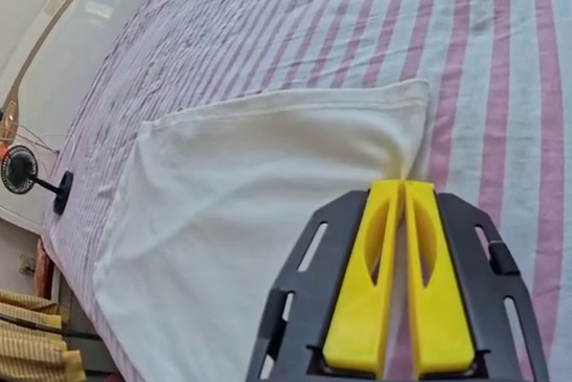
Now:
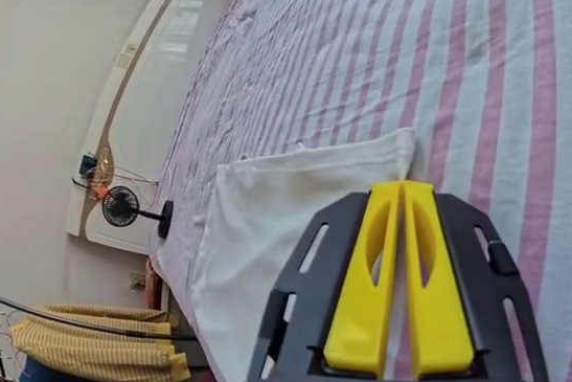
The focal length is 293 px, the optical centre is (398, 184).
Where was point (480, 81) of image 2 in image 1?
[486, 47]
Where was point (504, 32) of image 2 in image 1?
[508, 14]
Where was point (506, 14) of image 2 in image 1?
[510, 1]
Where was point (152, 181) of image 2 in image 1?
[52, 149]
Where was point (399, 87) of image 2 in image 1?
[399, 44]
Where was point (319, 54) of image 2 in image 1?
[291, 14]
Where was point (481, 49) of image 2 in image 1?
[486, 24]
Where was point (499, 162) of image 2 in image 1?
[512, 108]
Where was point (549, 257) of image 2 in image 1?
[567, 182]
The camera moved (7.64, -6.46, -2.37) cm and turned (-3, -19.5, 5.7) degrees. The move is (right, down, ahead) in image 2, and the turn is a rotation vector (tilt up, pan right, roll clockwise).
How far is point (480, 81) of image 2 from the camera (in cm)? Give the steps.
Same point in image 1: (486, 47)
Lens distortion: too large to triangulate
Depth ~ 21.8 cm
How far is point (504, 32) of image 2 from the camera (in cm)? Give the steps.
Same point in image 1: (508, 14)
Lens distortion: too large to triangulate
Depth ~ 21.1 cm
